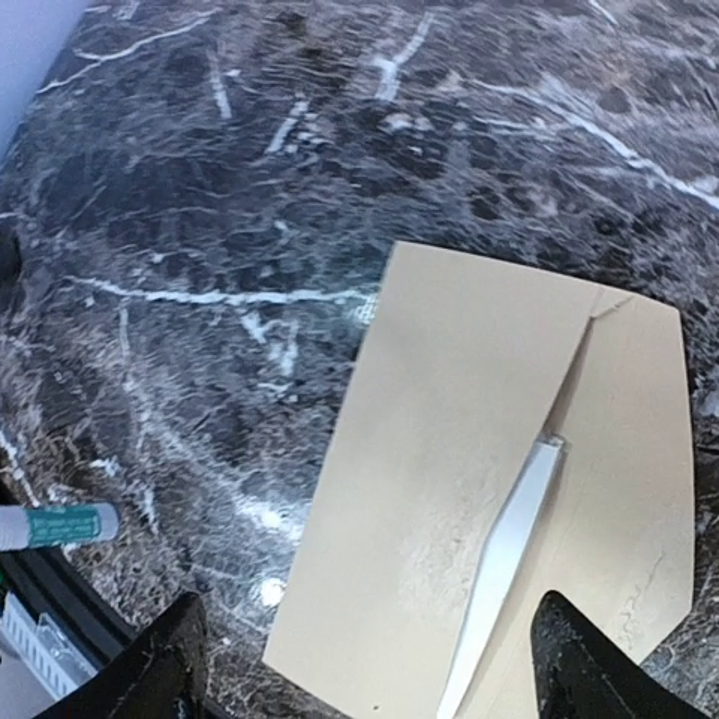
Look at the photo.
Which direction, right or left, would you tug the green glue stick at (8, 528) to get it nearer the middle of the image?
right
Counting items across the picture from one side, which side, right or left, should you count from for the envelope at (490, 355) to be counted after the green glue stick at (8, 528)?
left
